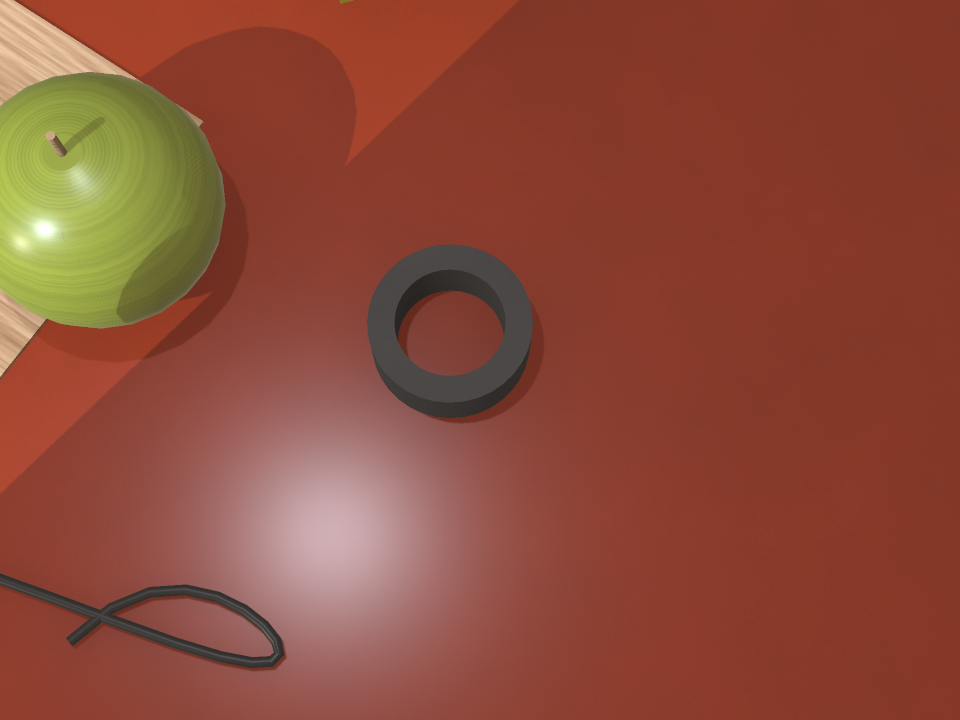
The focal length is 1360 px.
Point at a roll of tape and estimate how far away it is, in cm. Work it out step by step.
Location: (436, 278)
Edges: (450, 244), (450, 417)
Size in pixels = 417 − 244 = 173 px
Actual size ≈ 5.0 cm
Distance from the camera = focal length × actual size ÷ size in pixels = 1360 × 5.0 ÷ 173 = 39.3 cm
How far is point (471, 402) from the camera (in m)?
0.390
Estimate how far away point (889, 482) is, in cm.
40.0
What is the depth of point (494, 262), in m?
0.397
